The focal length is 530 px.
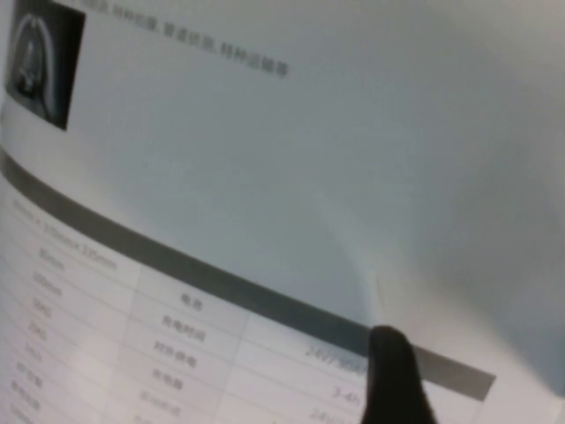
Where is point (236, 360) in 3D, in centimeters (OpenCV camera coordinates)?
(-1.1, 3.4, 13.3)

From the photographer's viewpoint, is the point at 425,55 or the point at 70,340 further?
the point at 70,340

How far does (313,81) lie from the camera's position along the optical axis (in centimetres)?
11.5

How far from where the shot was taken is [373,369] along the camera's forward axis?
97 mm

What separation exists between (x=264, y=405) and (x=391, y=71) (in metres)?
0.08

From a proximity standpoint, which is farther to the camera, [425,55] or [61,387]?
[61,387]

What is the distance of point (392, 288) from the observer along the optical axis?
12.0 cm

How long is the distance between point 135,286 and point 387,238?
0.07 meters

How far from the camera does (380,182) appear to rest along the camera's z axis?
116 mm

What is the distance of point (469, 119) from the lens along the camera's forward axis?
0.11 meters

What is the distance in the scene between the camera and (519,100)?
10.6cm

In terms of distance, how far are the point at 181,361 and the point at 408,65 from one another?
0.294ft

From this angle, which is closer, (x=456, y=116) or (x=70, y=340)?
(x=456, y=116)

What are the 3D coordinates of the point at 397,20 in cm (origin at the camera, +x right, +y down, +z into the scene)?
(2.4, -4.1, 10.9)

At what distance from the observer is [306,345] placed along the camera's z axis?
0.418 ft

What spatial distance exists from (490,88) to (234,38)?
0.06 metres

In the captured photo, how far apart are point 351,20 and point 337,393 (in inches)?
3.31

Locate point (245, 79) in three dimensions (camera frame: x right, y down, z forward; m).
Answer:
(-0.008, -0.032, 0.120)

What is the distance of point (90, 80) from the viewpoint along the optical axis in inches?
5.27

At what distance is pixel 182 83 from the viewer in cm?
12.5

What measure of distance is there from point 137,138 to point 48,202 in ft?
0.11
